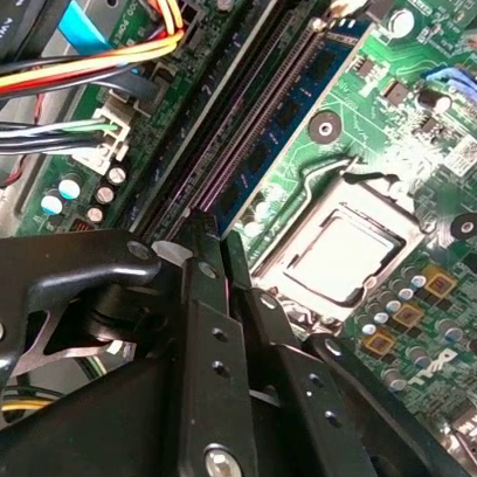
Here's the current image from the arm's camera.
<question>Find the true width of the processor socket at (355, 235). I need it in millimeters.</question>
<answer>55 mm</answer>
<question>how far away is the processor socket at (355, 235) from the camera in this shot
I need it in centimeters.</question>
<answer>18.3 cm</answer>
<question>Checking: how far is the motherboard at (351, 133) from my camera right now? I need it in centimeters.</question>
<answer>16.7 cm</answer>
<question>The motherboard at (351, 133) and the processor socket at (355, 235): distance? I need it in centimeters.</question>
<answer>4.0 cm</answer>
